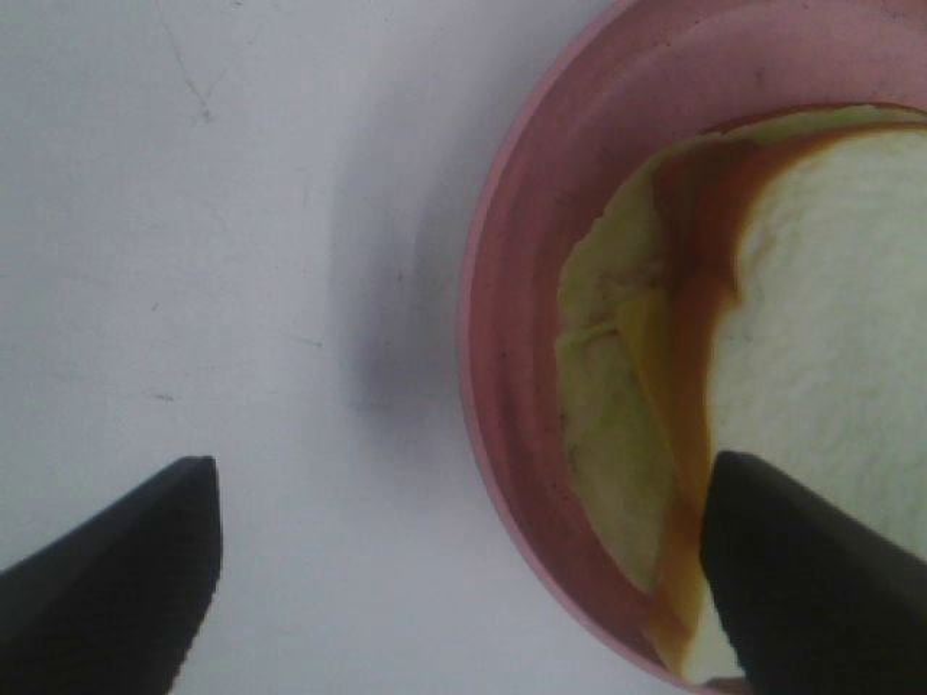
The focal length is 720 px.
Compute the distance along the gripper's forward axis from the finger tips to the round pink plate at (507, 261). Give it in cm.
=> 9.4 cm
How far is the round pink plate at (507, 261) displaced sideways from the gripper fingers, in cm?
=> Right: 1.5 cm
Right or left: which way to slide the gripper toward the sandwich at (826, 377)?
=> Right
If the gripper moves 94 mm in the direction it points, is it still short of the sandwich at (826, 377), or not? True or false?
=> False
